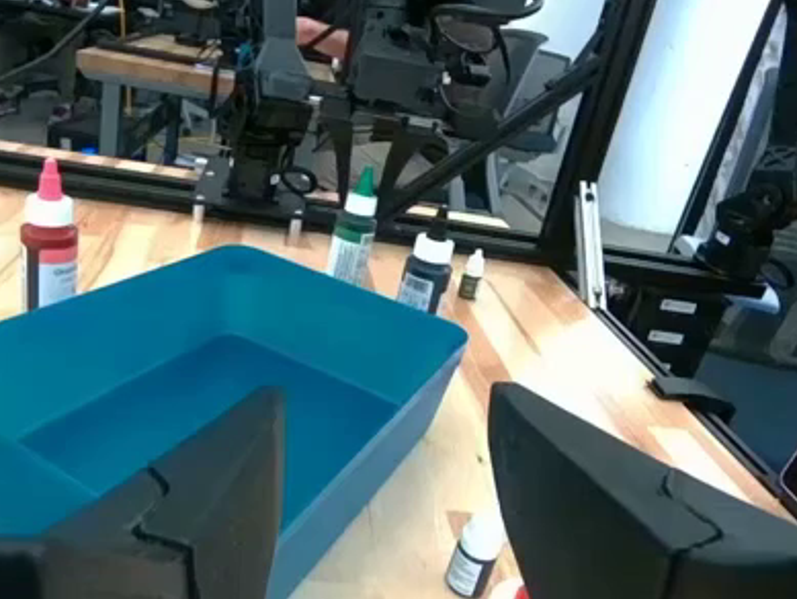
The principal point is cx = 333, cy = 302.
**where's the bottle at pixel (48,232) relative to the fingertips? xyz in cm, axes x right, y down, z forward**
(-17.5, -5.9, 27.3)

